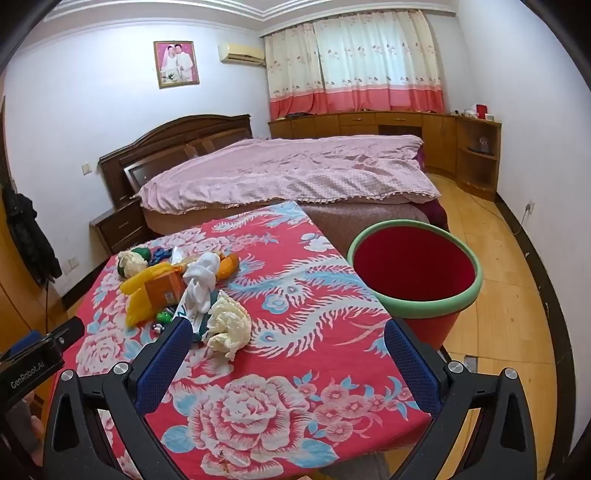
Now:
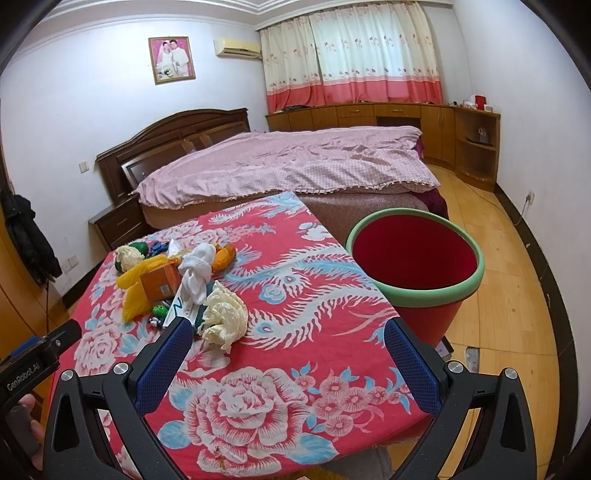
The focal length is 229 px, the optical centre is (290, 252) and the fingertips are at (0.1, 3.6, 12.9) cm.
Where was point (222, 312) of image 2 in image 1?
[228, 322]
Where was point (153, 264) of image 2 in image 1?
[157, 271]
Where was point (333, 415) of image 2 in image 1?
[334, 422]
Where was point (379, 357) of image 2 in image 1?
[379, 366]
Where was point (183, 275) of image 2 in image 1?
[188, 284]
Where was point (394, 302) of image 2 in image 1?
[393, 313]
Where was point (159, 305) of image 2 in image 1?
[162, 312]
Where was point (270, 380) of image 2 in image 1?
[273, 388]
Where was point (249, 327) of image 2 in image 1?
[252, 336]
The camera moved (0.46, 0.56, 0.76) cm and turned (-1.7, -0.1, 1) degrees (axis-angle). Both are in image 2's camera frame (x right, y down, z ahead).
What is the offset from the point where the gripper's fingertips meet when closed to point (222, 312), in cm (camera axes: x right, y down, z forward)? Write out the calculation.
In image 1: (228, 322)
Lens distortion: small
Without the rotation = (228, 322) rotated by (1.7, 0.1, -1) degrees = (230, 316)
Parallax in x = 230 - 222 = 8 px, too small to triangulate
Depth by eye ≈ 21.8 cm
Right of the camera ≈ -6.8 cm
Down from the camera ≈ 6.0 cm
Offset = (right, down, depth) - fingertips = (-6.8, 6.0, 21.8) - (0.1, 3.6, 12.9) = (-6.9, 2.4, 8.9) cm
Is that point where the fingertips would close? no
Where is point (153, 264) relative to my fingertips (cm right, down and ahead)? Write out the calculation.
In image 1: (157, 271)
Lens distortion: too large to triangulate
Depth by eye ≈ 29.6 cm
Right of the camera ≈ -20.5 cm
Down from the camera ≈ 1.7 cm
Offset = (right, down, depth) - fingertips = (-20.5, 1.7, 29.6) - (0.1, 3.6, 12.9) = (-20.6, -1.9, 16.7) cm
Is that point where the fingertips would close? no
